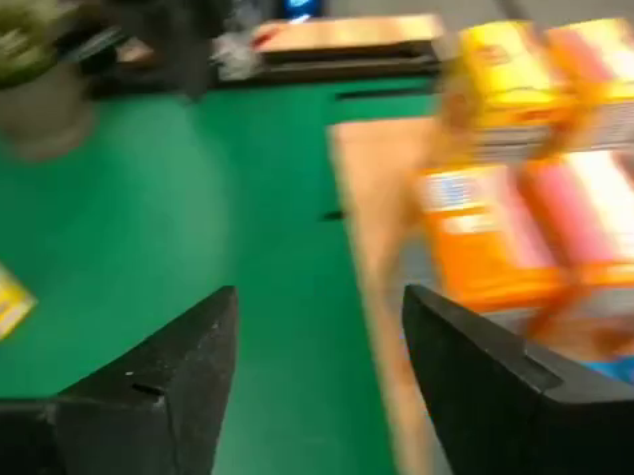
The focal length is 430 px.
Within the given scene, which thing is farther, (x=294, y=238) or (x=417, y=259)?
(x=294, y=238)

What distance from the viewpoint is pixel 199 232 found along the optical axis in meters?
0.519

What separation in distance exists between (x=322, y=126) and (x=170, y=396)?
1.985ft

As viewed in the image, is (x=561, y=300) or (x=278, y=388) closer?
(x=561, y=300)

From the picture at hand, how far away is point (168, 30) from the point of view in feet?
0.972

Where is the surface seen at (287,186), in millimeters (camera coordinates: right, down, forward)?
(-39, -67, 566)

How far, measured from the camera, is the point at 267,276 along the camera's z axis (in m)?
0.488

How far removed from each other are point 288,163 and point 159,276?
0.228 meters

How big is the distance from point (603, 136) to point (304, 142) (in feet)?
1.276

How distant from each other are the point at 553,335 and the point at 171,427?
229 mm

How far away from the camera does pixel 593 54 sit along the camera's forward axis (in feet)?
0.912

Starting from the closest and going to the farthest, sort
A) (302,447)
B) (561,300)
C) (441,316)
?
(441,316)
(561,300)
(302,447)

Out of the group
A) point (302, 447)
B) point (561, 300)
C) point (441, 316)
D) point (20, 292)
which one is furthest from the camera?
point (20, 292)

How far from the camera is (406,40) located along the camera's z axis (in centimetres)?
76.4

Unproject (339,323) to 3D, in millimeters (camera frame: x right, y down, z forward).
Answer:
(23, 90, 461)

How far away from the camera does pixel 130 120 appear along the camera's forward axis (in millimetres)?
629

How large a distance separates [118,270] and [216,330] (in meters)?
0.455

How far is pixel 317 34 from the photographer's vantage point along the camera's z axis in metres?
0.771

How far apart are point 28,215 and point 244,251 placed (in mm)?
285

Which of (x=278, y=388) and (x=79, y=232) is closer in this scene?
(x=278, y=388)

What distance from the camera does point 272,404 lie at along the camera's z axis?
411mm

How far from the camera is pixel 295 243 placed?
1.693 ft

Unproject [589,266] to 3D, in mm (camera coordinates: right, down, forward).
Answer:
(116, 12, 193)
